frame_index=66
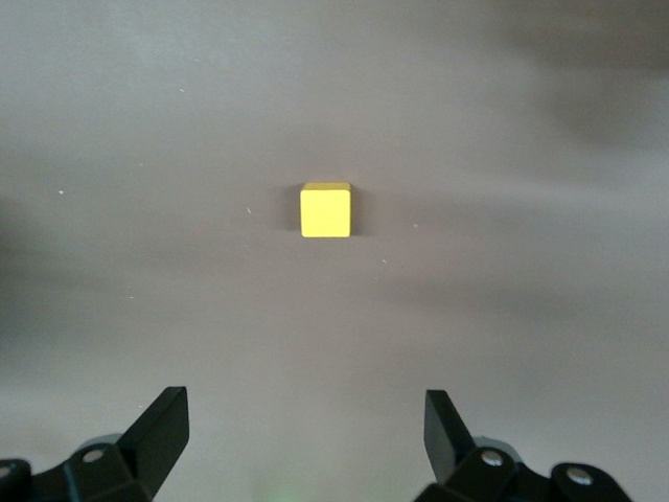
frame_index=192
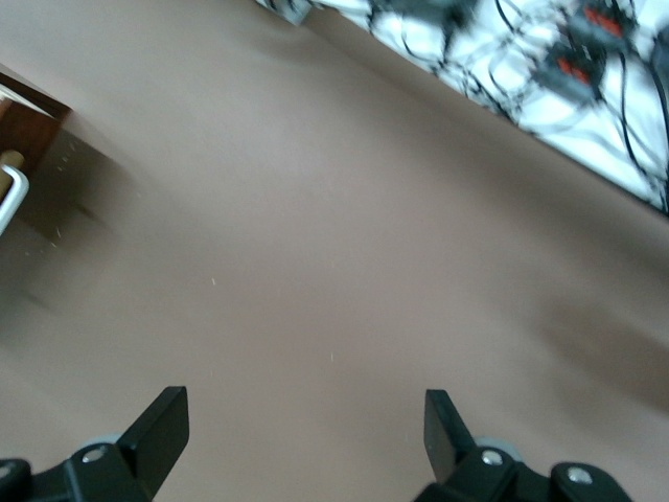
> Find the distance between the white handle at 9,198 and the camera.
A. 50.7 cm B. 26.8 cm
A.
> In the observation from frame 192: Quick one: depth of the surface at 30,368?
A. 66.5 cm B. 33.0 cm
A.
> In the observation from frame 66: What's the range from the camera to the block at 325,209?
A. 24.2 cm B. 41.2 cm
B.
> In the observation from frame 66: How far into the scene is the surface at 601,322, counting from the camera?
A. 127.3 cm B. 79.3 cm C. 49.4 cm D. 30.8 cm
C.
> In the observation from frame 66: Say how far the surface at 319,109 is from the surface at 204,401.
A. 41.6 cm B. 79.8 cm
A.
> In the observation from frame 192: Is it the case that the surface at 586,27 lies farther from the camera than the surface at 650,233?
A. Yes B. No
B.
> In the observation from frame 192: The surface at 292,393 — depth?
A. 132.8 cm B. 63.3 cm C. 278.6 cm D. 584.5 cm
B.
